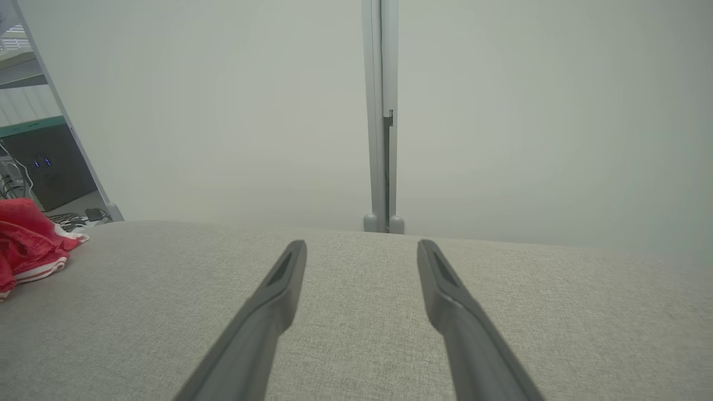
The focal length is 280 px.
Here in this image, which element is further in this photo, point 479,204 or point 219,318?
point 479,204

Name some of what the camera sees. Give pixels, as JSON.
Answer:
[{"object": "garment", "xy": [28, 239]}]

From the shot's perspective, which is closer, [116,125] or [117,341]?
[117,341]

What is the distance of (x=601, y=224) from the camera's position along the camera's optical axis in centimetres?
60.0

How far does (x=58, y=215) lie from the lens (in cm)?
153.4

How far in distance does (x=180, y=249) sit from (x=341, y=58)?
0.489 m

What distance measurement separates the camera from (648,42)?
0.436 m

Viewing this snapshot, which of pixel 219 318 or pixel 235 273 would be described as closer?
pixel 219 318

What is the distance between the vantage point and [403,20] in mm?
523

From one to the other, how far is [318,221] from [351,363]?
1.989ft

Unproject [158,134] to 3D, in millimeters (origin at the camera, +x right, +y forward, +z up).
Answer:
(-582, 793, 265)

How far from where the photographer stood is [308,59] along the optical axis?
1.970 feet

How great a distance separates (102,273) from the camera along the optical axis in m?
0.357

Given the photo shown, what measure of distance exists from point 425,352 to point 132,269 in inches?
14.99

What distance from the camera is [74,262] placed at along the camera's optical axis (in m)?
0.392

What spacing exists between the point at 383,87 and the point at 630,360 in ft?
1.912

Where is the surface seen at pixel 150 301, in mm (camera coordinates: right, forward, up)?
(-225, 295, -84)

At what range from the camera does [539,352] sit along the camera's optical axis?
21.8 cm
